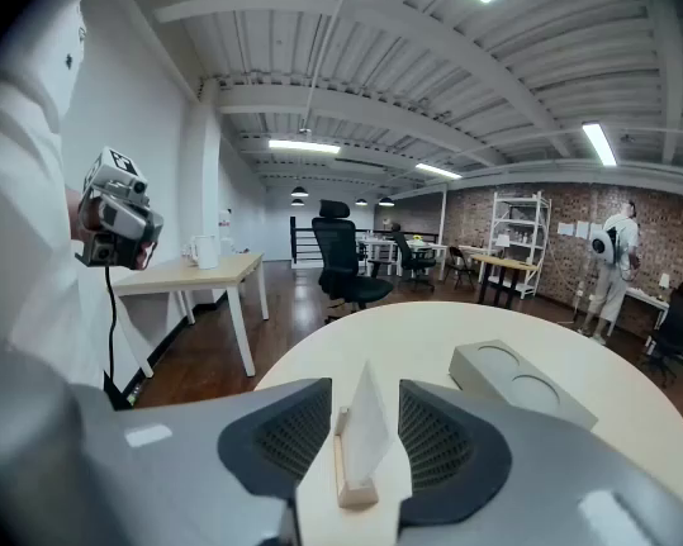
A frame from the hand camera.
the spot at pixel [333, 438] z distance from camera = 214 millimeters.
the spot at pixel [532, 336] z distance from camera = 409 millimeters.
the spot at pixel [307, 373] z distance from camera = 344 millimeters.
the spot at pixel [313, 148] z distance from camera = 2984 millimeters.
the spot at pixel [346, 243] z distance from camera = 1810 millimeters.
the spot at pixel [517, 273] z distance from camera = 1926 millimeters.
